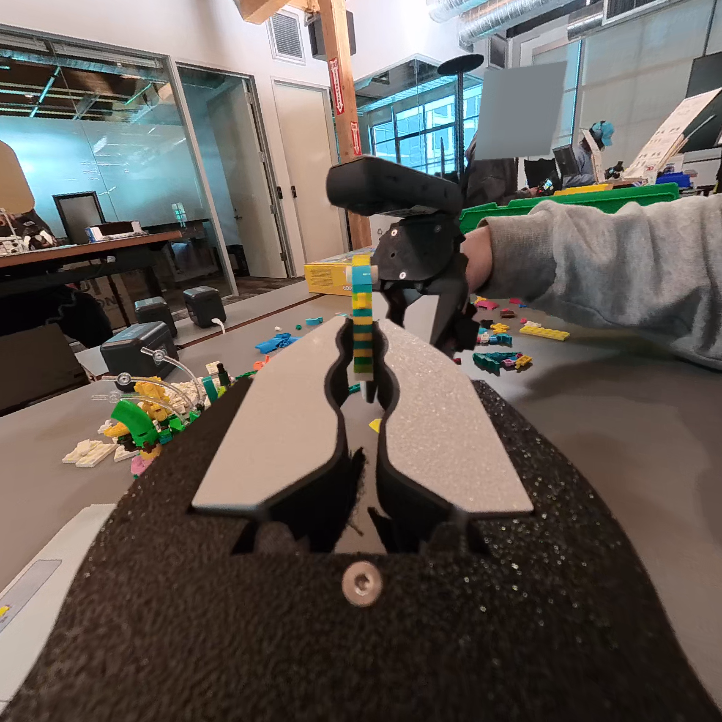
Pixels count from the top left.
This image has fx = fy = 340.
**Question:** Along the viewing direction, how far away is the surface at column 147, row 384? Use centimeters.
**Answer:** The surface at column 147, row 384 sits about 25.6 centimeters away.

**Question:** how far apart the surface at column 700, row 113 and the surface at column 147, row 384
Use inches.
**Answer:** About 105.1 inches.

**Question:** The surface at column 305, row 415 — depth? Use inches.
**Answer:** Its depth is about 3.3 inches.

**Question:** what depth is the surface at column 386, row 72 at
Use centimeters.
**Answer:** Approximately 476.0 centimeters.

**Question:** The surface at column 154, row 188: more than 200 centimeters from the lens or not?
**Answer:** Yes.

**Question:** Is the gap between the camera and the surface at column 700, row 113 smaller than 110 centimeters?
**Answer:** No.

